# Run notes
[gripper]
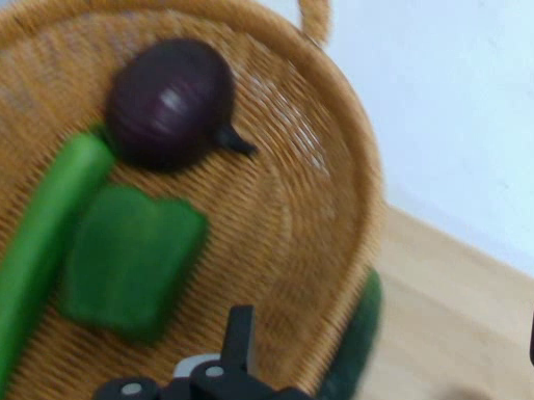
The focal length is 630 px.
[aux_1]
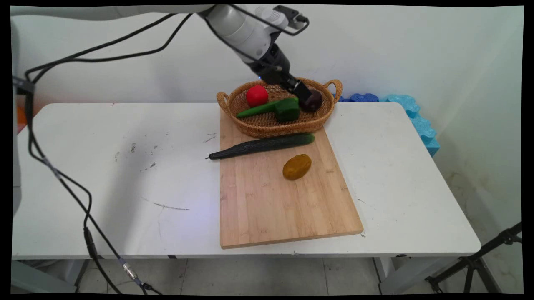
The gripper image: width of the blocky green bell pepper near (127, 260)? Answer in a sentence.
The real width of the blocky green bell pepper near (127, 260) is roughly 5.8cm.
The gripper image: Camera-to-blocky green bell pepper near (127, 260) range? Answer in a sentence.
The distance from the camera to the blocky green bell pepper near (127, 260) comes out to 31.3cm.
